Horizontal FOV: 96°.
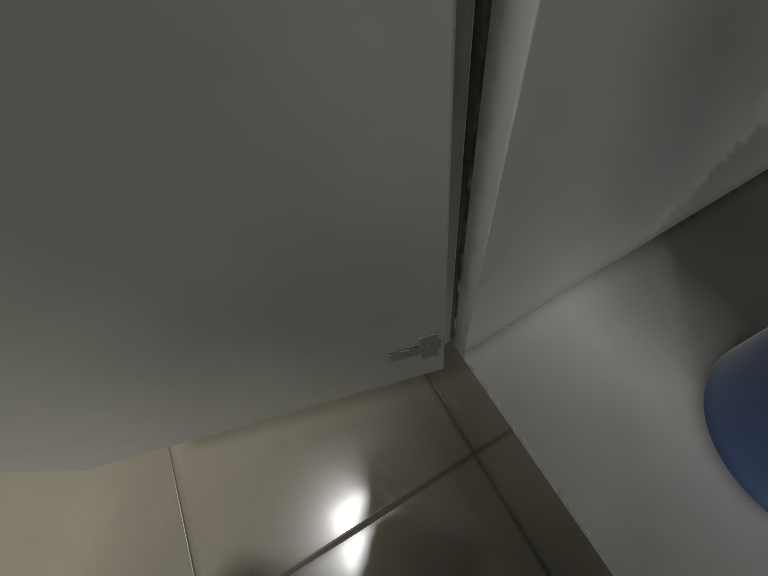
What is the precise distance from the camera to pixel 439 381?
52.6cm

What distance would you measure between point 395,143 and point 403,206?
29 mm

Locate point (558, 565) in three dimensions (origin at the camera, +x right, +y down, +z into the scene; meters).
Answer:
(0.208, 0.331, 0.412)

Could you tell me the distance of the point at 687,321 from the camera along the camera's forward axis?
35.3cm

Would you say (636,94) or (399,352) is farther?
(399,352)

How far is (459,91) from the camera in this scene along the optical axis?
0.407ft

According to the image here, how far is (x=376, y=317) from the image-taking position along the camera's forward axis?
21.5cm

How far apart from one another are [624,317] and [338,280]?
1.117 feet

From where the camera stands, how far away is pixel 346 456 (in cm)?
49.9

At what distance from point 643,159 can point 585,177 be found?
0.052 meters

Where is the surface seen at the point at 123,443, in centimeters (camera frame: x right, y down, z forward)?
(-24.8, 14.8, 32.9)

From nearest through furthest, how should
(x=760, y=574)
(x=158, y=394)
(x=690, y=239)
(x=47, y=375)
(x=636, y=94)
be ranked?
(x=636, y=94), (x=47, y=375), (x=158, y=394), (x=760, y=574), (x=690, y=239)

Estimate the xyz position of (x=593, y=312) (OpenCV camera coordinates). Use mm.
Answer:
(225, 26, 371)

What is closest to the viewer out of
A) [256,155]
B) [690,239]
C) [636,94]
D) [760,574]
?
[256,155]

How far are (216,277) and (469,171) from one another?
121 mm

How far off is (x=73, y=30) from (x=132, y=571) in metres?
0.664

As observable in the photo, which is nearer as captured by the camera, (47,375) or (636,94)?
(636,94)

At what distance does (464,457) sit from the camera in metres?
0.477

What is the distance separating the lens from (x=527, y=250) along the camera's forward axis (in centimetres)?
22.3

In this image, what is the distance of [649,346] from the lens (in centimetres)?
34.8

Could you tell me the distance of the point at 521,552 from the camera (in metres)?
0.423

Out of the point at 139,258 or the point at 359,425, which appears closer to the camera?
the point at 139,258

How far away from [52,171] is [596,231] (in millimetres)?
305
